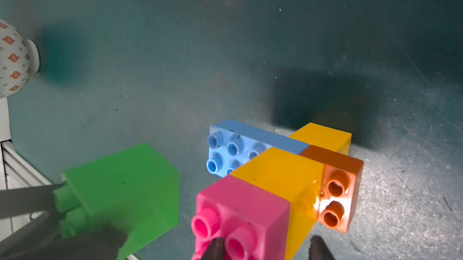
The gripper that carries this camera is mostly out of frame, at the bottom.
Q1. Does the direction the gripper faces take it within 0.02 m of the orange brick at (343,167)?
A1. No.

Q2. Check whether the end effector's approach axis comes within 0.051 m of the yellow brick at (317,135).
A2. Yes.

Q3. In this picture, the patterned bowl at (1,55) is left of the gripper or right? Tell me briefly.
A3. Left!

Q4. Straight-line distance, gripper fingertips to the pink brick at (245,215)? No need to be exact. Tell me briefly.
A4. It measures 0.02 m.

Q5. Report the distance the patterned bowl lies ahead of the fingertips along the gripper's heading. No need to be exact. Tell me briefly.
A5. Approx. 0.27 m.

